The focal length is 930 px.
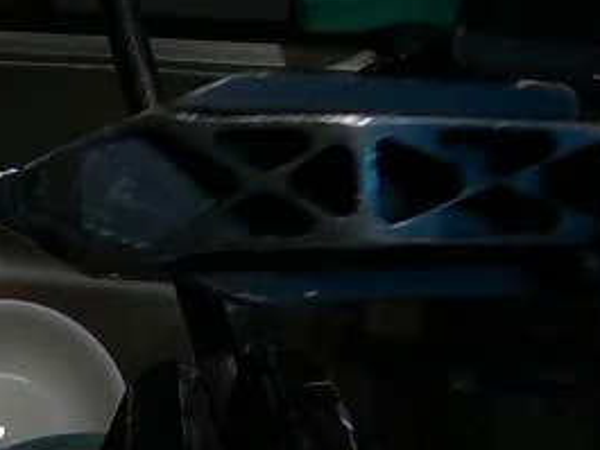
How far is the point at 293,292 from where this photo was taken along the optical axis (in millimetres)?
109

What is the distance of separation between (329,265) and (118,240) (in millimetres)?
24

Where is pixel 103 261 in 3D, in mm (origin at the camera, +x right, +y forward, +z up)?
(-23, 105, -4)

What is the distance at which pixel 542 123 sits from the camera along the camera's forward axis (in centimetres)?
11.8

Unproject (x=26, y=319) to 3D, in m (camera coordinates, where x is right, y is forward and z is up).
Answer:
(-0.176, 0.571, -0.061)

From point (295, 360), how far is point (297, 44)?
62.4cm

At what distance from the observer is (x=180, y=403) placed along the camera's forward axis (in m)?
0.09

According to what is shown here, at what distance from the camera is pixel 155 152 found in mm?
98

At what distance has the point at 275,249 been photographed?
105 mm

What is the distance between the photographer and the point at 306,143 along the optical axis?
0.321ft

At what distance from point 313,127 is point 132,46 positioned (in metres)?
0.02

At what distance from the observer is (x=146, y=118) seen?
9.7cm

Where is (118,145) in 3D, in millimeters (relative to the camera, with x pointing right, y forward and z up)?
(-20, 99, 9)

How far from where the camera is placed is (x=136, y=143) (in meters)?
0.10

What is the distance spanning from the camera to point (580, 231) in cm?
12.3
